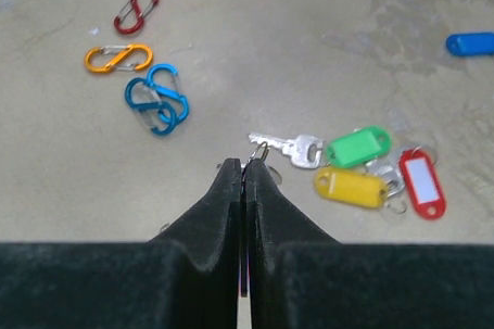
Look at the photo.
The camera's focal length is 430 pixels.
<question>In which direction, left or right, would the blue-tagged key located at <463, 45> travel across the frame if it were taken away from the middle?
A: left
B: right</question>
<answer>B: right</answer>
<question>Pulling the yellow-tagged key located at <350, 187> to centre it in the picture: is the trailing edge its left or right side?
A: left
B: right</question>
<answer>B: right</answer>
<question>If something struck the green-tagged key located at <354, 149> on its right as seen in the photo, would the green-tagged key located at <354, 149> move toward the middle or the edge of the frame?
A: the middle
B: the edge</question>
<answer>A: the middle</answer>
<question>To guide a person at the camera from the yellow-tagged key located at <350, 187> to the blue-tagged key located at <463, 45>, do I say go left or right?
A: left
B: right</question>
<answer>B: right</answer>
